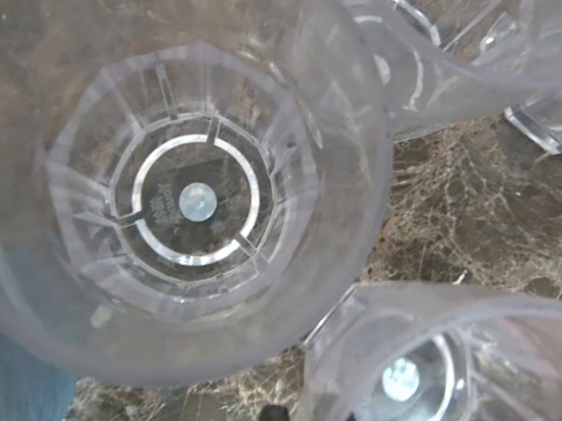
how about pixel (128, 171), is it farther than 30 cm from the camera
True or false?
False
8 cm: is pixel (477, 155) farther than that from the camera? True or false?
True
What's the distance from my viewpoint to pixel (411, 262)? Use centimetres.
18.0
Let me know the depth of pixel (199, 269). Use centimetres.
16.8
